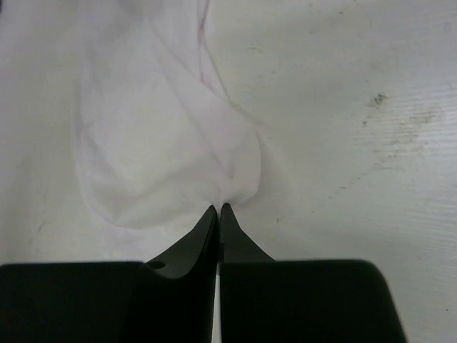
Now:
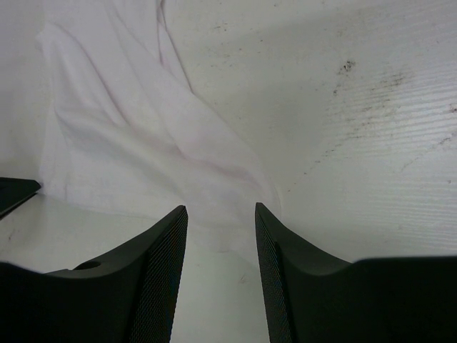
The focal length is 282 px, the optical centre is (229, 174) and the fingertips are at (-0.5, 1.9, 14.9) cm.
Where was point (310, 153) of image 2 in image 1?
[337, 179]
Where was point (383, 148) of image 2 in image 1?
[408, 181]
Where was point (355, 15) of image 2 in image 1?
[389, 50]
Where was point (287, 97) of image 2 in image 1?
[317, 123]
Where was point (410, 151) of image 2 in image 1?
[435, 186]
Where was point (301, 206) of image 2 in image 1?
[324, 228]
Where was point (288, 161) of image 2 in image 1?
[314, 184]
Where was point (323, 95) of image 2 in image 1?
[352, 124]
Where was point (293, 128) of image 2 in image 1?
[322, 154]
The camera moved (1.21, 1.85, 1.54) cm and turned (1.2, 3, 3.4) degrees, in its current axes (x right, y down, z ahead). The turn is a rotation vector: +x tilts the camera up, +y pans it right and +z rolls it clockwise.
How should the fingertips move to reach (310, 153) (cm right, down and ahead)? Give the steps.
Match in image 1: (337, 179)
Lens distortion: small
With the camera's turn undone = (337, 179) rotated by (-1.2, -3, -3.4) degrees = (321, 179)
Shift in y = 179 - 153 = 26 px
Pixels from centre = 179 - 174 = 5 px
Depth = (focal length × move down - pixels from centre × move ahead) / shift = (282 × 1.85 - 5 × 1.54) / 26 = (521.7 - 7.7) / 26 = 514 / 26 = 19.8 cm
Right of the camera = (x - centre x) × depth / focal length = (310 - 229) × 19.8 / 282 = 5.7 cm
Down from the camera = (y - centre y) × depth / focal length = (153 - 174) × 19.8 / 282 = -1.5 cm
Offset = (right, down, depth) - fingertips = (5.7, -1.5, 19.8) - (-0.5, 1.9, 14.9) = (6.2, -3.4, 4.9) cm
Between the fingers? no
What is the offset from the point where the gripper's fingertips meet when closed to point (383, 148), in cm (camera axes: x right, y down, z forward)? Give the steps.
Match in image 1: (408, 181)
Lens distortion: small
With the camera's turn undone = (408, 181) rotated by (-1.2, -3, -3.4) degrees = (388, 177)
Shift in y = 177 - 148 = 29 px
Pixels from centre = 177 - 174 = 3 px
Depth = (focal length × move down - pixels from centre × move ahead) / shift = (282 × 1.85 - 3 × 1.54) / 29 = (521.7 - 4.62) / 29 = 517.08 / 29 = 17.8 cm
Right of the camera = (x - centre x) × depth / focal length = (383 - 229) × 17.8 / 282 = 9.7 cm
Down from the camera = (y - centre y) × depth / focal length = (148 - 174) × 17.8 / 282 = -1.6 cm
Offset = (right, down, depth) - fingertips = (9.7, -1.6, 17.8) - (-0.5, 1.9, 14.9) = (10.2, -3.5, 2.9) cm
Between the fingers? no
